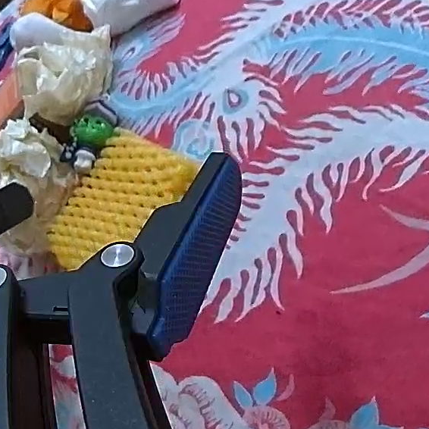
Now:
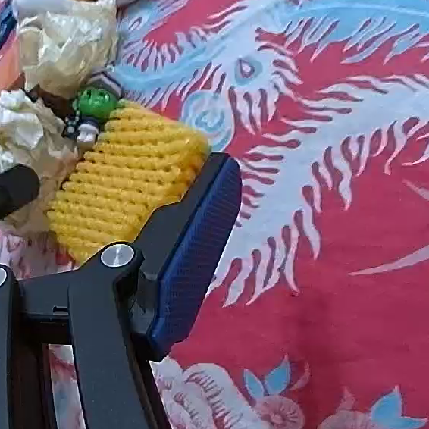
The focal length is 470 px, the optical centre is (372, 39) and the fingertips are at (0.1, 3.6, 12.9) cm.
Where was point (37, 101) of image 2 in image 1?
[43, 132]
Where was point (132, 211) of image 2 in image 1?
[128, 234]
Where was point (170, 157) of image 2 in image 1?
[162, 183]
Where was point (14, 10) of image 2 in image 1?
[11, 38]
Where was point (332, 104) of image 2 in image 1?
[314, 133]
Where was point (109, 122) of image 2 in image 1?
[105, 149]
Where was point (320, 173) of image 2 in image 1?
[303, 198]
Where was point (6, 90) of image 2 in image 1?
[9, 119]
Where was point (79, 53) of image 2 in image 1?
[75, 82]
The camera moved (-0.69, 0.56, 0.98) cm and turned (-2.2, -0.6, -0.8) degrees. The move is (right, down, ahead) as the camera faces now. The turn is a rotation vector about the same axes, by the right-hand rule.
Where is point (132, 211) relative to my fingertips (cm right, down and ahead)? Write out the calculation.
In image 1: (128, 234)
Lens distortion: too large to triangulate
Depth ≈ 16.1 cm
Right of the camera ≈ -9.6 cm
Down from the camera ≈ 6.9 cm
Offset = (right, down, depth) - fingertips = (-9.6, 6.9, 16.1) - (0.1, 3.6, 12.9) = (-9.7, 3.3, 3.2) cm
If I closed now, would that point be between the fingertips? no
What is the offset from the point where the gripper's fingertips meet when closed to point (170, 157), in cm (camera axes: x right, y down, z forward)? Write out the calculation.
In image 1: (162, 183)
Lens distortion: too large to triangulate
Depth ≈ 17.4 cm
Right of the camera ≈ -8.2 cm
Down from the camera ≈ 4.8 cm
Offset = (right, down, depth) - fingertips = (-8.2, 4.8, 17.4) - (0.1, 3.6, 12.9) = (-8.3, 1.2, 4.5) cm
If I closed now, would that point be between the fingertips? no
